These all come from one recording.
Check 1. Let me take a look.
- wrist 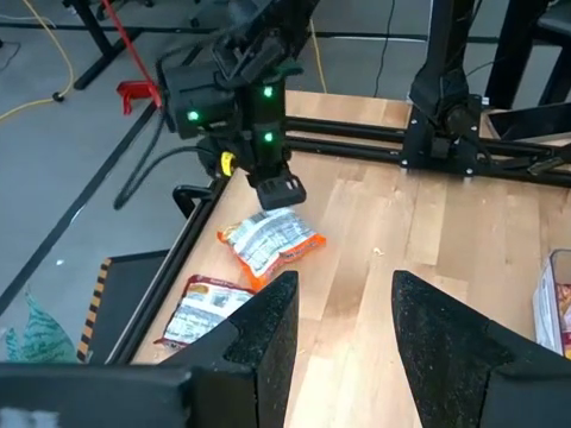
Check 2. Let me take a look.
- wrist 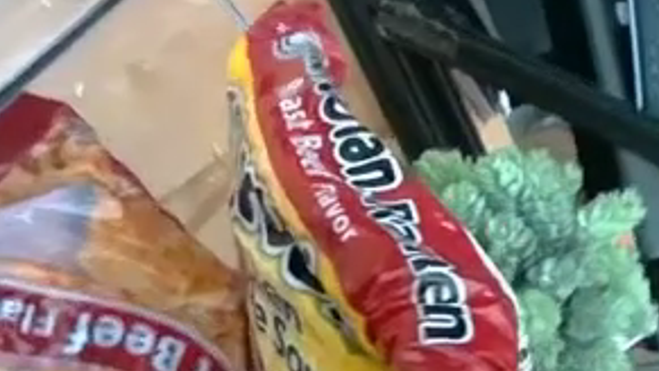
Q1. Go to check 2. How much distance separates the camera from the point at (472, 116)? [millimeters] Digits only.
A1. 525

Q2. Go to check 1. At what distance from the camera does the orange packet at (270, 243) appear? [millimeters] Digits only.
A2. 578

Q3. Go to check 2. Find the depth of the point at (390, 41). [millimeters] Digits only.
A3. 440

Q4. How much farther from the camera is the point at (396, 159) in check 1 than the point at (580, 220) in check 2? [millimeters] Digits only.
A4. 362

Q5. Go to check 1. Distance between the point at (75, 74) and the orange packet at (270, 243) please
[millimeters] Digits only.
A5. 2843

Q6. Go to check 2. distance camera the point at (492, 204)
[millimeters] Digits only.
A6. 298

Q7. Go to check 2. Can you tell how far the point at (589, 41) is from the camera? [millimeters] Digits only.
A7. 707

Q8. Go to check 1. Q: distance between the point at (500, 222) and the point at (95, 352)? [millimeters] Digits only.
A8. 1346

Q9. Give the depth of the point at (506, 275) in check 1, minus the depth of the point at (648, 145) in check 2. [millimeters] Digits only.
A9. 134

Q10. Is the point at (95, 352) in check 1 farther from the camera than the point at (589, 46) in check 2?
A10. yes

